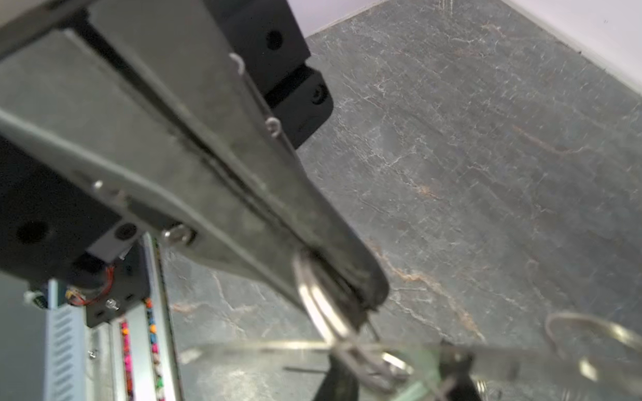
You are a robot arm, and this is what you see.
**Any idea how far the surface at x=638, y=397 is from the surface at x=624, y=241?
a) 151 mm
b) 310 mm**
a

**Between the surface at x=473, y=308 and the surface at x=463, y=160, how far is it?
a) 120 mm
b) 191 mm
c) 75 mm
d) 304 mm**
b

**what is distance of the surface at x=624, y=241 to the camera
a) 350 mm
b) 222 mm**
a

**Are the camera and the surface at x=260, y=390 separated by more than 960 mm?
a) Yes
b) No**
b

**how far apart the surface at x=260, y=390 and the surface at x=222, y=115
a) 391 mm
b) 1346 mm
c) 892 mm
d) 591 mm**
a

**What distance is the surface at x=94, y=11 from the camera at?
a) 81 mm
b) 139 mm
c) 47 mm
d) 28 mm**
a

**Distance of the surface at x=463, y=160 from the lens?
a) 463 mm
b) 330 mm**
a

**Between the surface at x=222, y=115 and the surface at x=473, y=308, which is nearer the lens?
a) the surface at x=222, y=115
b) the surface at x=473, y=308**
a

